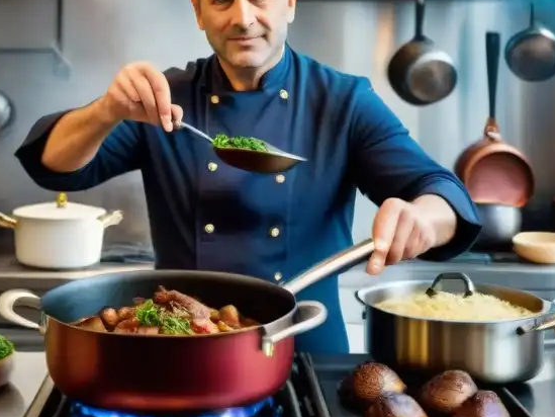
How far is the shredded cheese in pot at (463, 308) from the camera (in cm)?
136.1
